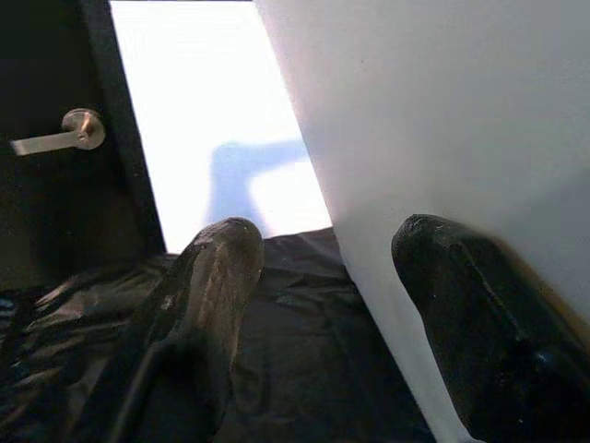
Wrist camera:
<question>Which of pixel 226,341 and the door handle at 56,138 is at the front, depth-wise?</question>
<answer>pixel 226,341</answer>
<question>what depth is pixel 479,305 at
Measure in m. Just the number.</question>
<answer>0.065</answer>
<question>Camera distance of pixel 476,235 (m)? Just the number.</question>
<answer>0.076</answer>
<question>How far into the scene is pixel 551,246, counting from the camera (m)? Just the number.</question>
<answer>0.067</answer>
<question>Measure the straight-line distance from pixel 551,246 to the door handle at 56,138. Measure in m. Just the number.</question>
<answer>0.621</answer>
